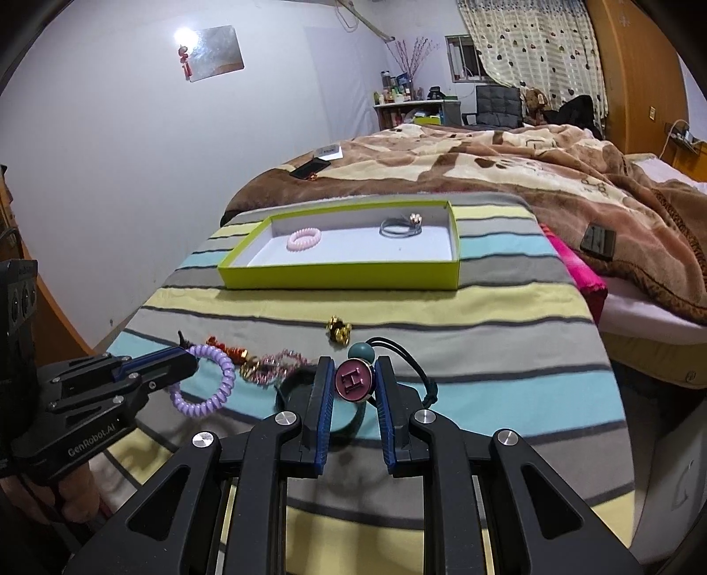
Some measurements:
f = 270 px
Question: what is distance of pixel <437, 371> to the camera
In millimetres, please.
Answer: 186

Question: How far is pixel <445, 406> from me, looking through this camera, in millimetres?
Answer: 164

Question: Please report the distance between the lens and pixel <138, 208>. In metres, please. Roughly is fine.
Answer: 1.09

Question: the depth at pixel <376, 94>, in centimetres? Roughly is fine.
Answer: 214

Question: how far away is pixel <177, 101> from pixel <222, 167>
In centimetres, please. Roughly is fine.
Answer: 55

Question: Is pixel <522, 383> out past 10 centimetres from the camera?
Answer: Yes

